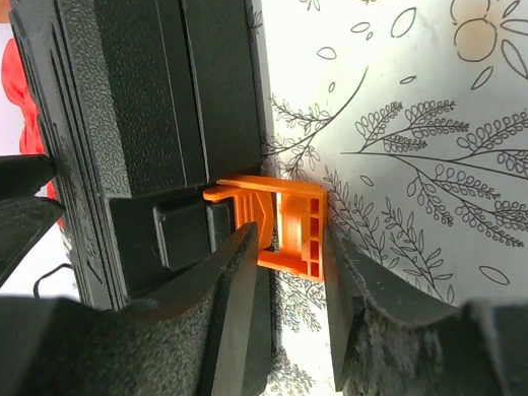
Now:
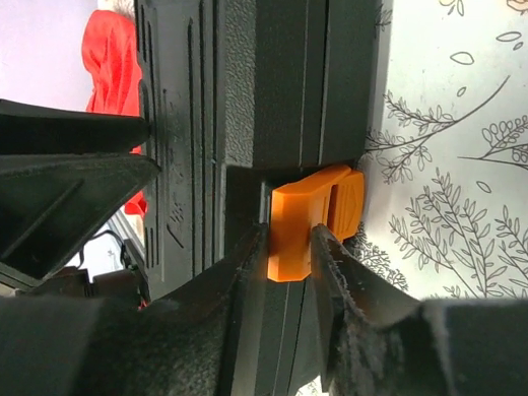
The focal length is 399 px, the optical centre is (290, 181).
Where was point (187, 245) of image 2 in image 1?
[103, 280]
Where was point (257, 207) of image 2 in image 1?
[154, 234]
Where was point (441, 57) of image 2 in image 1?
[309, 54]
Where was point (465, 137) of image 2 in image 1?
[343, 133]
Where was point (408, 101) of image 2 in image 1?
[290, 101]
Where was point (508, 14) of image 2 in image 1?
[355, 5]
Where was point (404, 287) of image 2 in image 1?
[320, 288]
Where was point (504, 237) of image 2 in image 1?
[391, 228]
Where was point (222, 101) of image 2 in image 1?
[90, 131]
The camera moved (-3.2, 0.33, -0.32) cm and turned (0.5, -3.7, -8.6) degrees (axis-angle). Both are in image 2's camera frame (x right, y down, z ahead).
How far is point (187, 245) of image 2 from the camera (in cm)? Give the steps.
Same point in image 1: (103, 280)
Lens distortion: small
With the camera's turn undone = (103, 280) rotated by (-0.5, 3.7, 8.6) degrees = (121, 254)
Parallax in x = 121 - 187 = -66 px
Pixels from centre = 121 - 290 = -169 px
Depth = (focal length * move right - pixels from centre * move ahead) / parallax = (399 * (-3.2) - (-169) * (-0.32)) / (-66) = (-1276.8 - 54.08) / (-66) = -1330.88 / (-66) = 20.2 cm
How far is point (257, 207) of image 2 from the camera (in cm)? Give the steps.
Same point in image 1: (154, 234)
Lens distortion: small
With the camera's turn undone = (154, 234) rotated by (-0.5, 3.7, 8.6) degrees = (176, 218)
Parallax in x = 176 - 257 = -81 px
Pixels from centre = 176 - 290 = -114 px
Depth = (focal length * move right - pixels from centre * move ahead) / parallax = (399 * (-3.2) - (-114) * (-0.32)) / (-81) = (-1276.8 - 36.48) / (-81) = -1313.28 / (-81) = 16.2 cm
